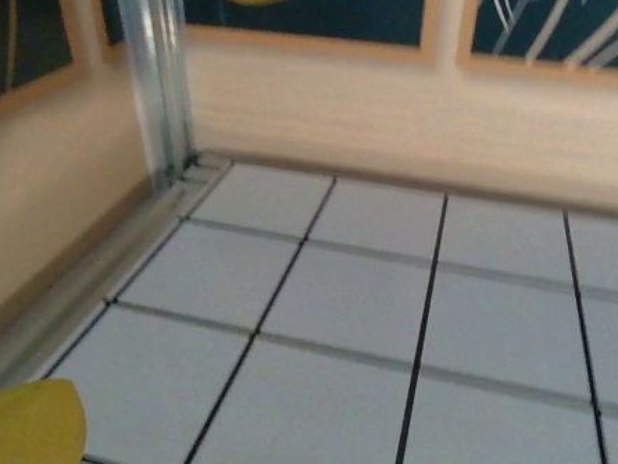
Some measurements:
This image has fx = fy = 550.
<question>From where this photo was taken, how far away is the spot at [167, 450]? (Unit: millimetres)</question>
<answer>roughly 281 millimetres</answer>
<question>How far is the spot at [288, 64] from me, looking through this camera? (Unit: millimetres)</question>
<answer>roughly 492 millimetres</answer>
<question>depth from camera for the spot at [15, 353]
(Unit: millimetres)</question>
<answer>roughly 335 millimetres</answer>
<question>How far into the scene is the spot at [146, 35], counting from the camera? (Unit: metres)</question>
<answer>roughly 0.479 metres</answer>
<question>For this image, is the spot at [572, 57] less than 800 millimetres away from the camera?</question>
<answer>yes</answer>
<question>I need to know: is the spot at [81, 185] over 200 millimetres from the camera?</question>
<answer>yes</answer>
